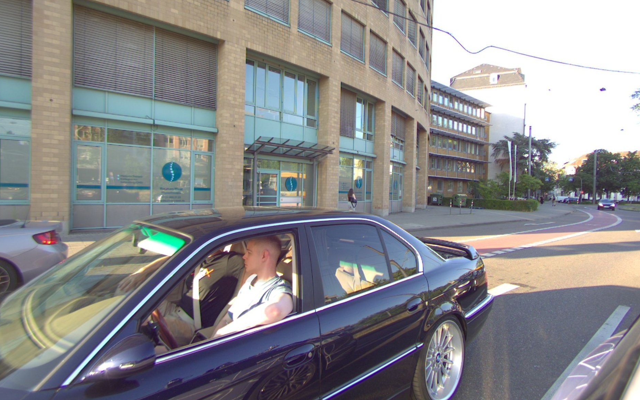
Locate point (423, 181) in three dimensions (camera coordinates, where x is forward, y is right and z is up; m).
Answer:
(30.42, 9.25, 1.54)

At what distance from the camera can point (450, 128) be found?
50970 mm

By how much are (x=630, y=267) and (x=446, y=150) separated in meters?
45.4

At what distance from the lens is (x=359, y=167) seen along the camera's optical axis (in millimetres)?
19862

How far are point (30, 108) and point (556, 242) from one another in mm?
16890

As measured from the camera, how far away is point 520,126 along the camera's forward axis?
59.6 m

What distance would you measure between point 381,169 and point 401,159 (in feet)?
13.3

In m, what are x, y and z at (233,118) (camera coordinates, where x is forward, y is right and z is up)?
(12.98, -3.31, 3.01)

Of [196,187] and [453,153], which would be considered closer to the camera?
[196,187]

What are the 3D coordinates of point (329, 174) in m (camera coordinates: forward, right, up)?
(16.62, 0.45, 1.20)

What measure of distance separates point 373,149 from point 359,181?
8.29ft

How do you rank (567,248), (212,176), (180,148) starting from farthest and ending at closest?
(212,176)
(180,148)
(567,248)

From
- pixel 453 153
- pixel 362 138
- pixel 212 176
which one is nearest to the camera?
pixel 212 176

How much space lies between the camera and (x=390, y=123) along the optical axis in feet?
69.5

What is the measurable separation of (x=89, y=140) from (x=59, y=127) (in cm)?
105

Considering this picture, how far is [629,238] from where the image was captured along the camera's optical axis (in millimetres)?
13227

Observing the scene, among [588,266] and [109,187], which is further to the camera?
[109,187]

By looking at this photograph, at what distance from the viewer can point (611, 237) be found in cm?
1364

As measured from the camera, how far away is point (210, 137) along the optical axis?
519 inches

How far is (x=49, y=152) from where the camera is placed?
9645 mm

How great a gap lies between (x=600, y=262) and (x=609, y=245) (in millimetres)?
4015

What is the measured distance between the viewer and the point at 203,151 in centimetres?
1305

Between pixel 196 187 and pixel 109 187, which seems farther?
pixel 196 187
